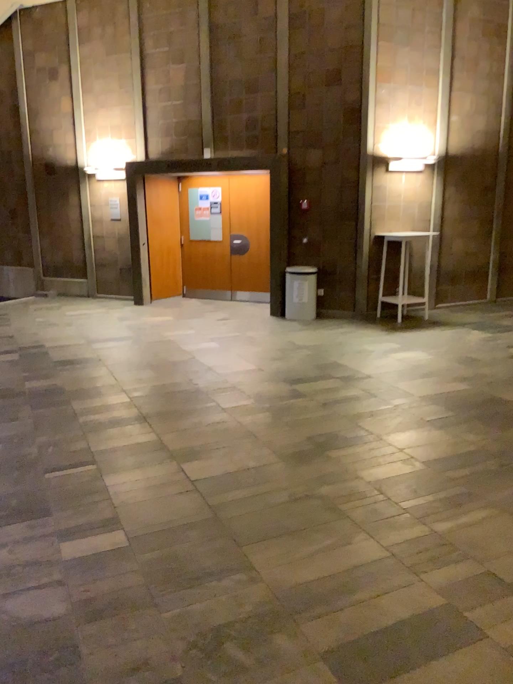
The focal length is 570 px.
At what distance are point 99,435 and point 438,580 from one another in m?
2.44

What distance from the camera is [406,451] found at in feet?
11.9

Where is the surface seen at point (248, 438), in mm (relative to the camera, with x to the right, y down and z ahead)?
(-47, 711, 3891)

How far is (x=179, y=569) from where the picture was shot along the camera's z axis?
2.47 meters

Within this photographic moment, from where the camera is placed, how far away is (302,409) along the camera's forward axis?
14.5 feet

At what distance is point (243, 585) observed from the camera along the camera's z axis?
2357mm

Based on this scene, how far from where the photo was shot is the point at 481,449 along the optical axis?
3.67 m

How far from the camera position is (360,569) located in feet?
8.04

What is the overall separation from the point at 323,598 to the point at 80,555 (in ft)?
3.63

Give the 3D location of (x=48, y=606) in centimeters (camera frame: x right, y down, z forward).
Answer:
(-82, 107, 224)

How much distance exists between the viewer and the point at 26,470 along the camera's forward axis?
11.2 ft

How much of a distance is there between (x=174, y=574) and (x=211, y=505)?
602mm

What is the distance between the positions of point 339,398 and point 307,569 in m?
2.28

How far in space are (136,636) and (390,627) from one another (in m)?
0.94

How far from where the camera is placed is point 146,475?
3.34 m

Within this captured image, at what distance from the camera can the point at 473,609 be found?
2201 mm

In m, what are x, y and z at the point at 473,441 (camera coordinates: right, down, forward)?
(1.45, 0.71, 3.79)
